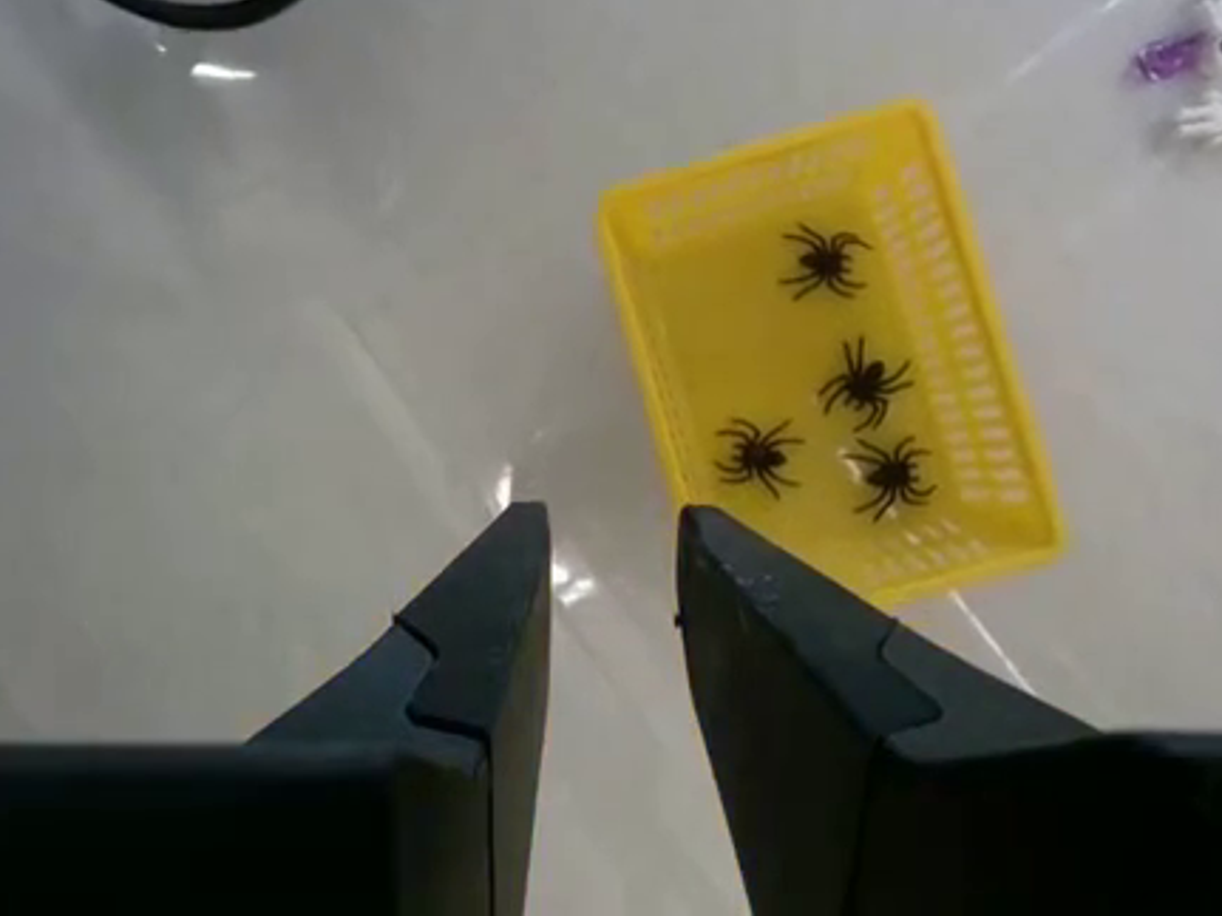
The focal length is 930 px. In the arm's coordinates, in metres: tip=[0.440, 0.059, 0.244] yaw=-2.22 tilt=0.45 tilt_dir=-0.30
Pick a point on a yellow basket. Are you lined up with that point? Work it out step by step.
Yellow basket: pixel (937, 208)
Spot straight below the gripper: (678, 490)
Offset right in the image ≈ 0.085 m
Offset up in the image ≈ 0.093 m
Image right, in the arm's axes = (cos(yaw), sin(yaw)) = (cos(-2.22), sin(-2.22)) = (-0.605, -0.797)
Image up, in the arm's axes = (-sin(yaw), cos(yaw)) = (0.797, -0.605)
Move = offset right × image right + offset up × image up = 0.085 × (-0.605, -0.797) + 0.093 × (0.797, -0.605) = (0.023, -0.124) m
New position = tip + move = (0.440, 0.059) + (0.023, -0.124) = (0.463, -0.065) m
Distance to move = √(0.023² + (-0.124)²) = 0.126 m
Lined up (within 0.02 m)? 0.126 ≥ 0.02, so no
